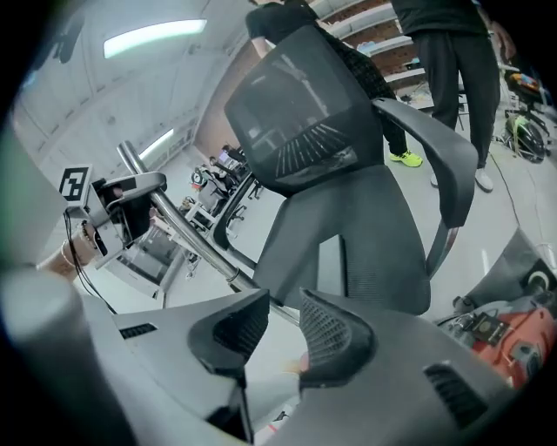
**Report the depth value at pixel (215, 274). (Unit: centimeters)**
193.5cm.

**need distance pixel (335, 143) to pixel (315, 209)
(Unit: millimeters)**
230mm.

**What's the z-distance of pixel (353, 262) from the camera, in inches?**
10.3in.

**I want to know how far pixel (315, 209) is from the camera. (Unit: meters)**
0.449m.

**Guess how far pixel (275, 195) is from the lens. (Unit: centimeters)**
211.3cm.

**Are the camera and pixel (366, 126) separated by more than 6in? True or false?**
True.

